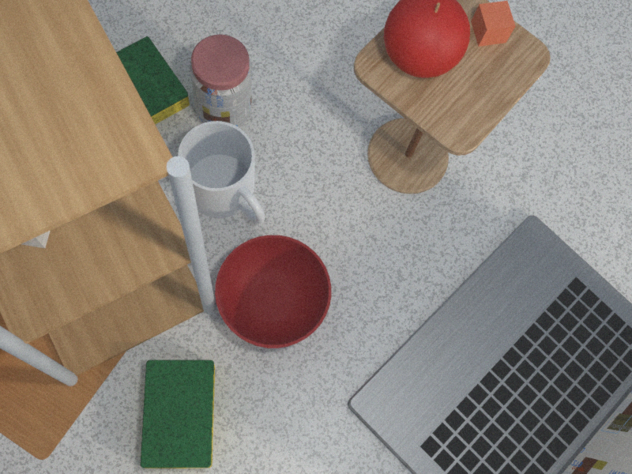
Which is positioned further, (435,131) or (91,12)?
(435,131)

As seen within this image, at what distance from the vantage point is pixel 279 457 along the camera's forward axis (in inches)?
31.00

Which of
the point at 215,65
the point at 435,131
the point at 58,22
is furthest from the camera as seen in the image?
the point at 215,65

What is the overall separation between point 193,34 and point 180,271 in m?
0.302

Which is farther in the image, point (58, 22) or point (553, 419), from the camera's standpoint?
point (553, 419)

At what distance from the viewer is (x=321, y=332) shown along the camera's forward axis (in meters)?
0.831

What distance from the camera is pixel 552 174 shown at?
914 mm

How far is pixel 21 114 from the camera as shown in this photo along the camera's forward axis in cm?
46.3

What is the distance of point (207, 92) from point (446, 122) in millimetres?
270

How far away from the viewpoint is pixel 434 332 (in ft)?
2.721

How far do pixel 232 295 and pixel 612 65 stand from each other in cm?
56.3

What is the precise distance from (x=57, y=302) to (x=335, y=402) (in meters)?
0.322

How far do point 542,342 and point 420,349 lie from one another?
0.135 metres

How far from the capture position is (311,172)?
34.99 inches

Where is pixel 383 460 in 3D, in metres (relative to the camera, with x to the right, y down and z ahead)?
(0.070, 0.233, 0.795)

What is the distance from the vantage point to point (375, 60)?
2.270 feet

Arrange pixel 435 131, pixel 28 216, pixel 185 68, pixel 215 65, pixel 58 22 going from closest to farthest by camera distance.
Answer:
pixel 28 216, pixel 58 22, pixel 435 131, pixel 215 65, pixel 185 68

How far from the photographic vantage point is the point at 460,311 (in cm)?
83.9

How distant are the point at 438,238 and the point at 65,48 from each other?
510 millimetres

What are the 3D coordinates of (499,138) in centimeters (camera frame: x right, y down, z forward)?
(22.2, -11.9, 92.3)

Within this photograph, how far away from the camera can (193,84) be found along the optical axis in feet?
2.703

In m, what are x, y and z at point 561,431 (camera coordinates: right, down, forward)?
(0.259, 0.206, 0.806)
